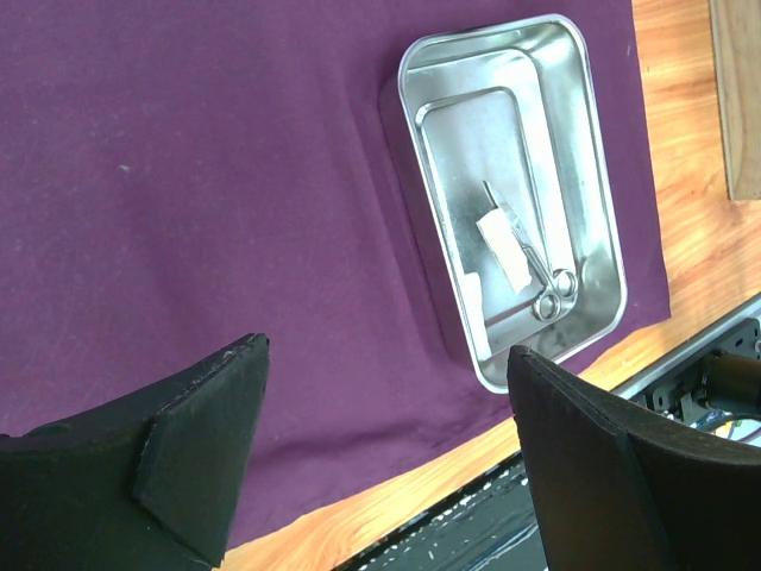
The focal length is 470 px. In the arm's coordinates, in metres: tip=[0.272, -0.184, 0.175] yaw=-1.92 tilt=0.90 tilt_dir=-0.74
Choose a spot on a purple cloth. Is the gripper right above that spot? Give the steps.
Purple cloth: at (199, 190)
Spot straight below the gripper: (278, 302)
Offset right in the picture ≈ -0.047 m
Offset up in the picture ≈ 0.066 m
Picture right, in the arm's axes = (cos(yaw), sin(yaw)) = (cos(-1.92), sin(-1.92)) = (-0.342, -0.940)
Picture up, in the arm's axes = (-sin(yaw), cos(yaw)) = (0.940, -0.342)
Move = offset right × picture right + offset up × picture up = -0.047 × (-0.342, -0.940) + 0.066 × (0.940, -0.342) = (0.078, 0.022) m
Target = tip + move = (0.272, -0.184) + (0.078, 0.022) = (0.350, -0.162) m
Length of the move = √(0.078² + 0.022²) = 0.081 m
Lined up (within 0.02 m)? 0.081 ≥ 0.02, so no
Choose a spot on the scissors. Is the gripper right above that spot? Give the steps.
Scissors: at (561, 284)
Spot straight below the gripper: (278, 302)
Offset right in the picture ≈ 0.244 m
Offset up in the picture ≈ 0.010 m
Picture right, in the arm's axes = (cos(yaw), sin(yaw)) = (cos(-1.92), sin(-1.92)) = (-0.342, -0.940)
Picture up, in the arm's axes = (-sin(yaw), cos(yaw)) = (0.940, -0.342)
Move = offset right × picture right + offset up × picture up = 0.244 × (-0.342, -0.940) + 0.010 × (0.940, -0.342) = (-0.074, -0.233) m
Target = tip + move = (0.272, -0.184) + (-0.074, -0.233) = (0.198, -0.417) m
Length of the move = √((-0.074)² + (-0.233)²) = 0.244 m
Lined up (within 0.02 m)? 0.244 ≥ 0.02, so no
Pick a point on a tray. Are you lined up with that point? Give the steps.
Tray: at (497, 110)
Spot straight below the gripper: (278, 302)
Offset right in the picture ≈ 0.165 m
Offset up in the picture ≈ 0.144 m
Picture right, in the arm's axes = (cos(yaw), sin(yaw)) = (cos(-1.92), sin(-1.92)) = (-0.342, -0.940)
Picture up, in the arm's axes = (-sin(yaw), cos(yaw)) = (0.940, -0.342)
Move = offset right × picture right + offset up × picture up = 0.165 × (-0.342, -0.940) + 0.144 × (0.940, -0.342) = (0.079, -0.204) m
Target = tip + move = (0.272, -0.184) + (0.079, -0.204) = (0.351, -0.388) m
Length of the move = √(0.079² + (-0.204)²) = 0.219 m
Lined up (within 0.02 m)? 0.219 ≥ 0.02, so no
